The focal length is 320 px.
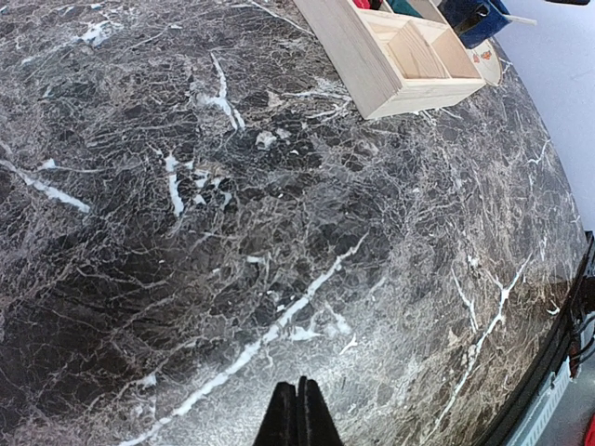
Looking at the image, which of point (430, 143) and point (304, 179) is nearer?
point (304, 179)

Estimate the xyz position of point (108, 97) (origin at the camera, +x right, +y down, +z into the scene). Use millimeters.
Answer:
(-120, -84, 176)

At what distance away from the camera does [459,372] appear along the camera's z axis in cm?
23.7

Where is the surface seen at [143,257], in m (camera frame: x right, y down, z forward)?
(-0.082, 0.019, 0.166)

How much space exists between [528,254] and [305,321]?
322mm

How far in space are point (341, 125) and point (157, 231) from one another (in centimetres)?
16.0

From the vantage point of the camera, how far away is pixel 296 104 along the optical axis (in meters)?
0.232

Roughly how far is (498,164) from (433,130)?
0.127 meters

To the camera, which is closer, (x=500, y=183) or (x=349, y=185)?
(x=349, y=185)

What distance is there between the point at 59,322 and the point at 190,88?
0.560 feet

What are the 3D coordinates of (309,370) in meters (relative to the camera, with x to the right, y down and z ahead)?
(0.012, 0.092, 0.187)

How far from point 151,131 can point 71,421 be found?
181mm

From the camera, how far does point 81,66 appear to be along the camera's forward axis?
17.2cm

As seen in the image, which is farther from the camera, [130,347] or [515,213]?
[515,213]

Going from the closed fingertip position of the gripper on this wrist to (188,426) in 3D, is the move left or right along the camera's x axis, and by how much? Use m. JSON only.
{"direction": "left", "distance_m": 0.060}

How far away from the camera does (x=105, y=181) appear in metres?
0.166

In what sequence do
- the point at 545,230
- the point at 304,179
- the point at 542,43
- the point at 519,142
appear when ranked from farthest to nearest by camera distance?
1. the point at 542,43
2. the point at 519,142
3. the point at 545,230
4. the point at 304,179

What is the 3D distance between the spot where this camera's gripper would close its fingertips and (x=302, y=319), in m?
0.104

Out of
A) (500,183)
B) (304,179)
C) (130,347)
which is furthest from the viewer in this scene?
(500,183)

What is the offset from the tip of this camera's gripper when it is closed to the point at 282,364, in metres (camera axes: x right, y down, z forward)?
(-0.007, 0.033, 0.091)

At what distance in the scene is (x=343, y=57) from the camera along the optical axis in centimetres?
24.2

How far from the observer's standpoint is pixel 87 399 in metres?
0.133

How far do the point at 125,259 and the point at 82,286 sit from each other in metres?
0.030

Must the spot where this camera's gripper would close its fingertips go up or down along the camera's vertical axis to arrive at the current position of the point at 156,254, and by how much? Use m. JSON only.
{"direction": "up", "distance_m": 0.035}

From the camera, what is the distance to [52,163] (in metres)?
0.154

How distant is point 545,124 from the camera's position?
0.486 metres

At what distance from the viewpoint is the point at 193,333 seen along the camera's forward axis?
0.167 metres
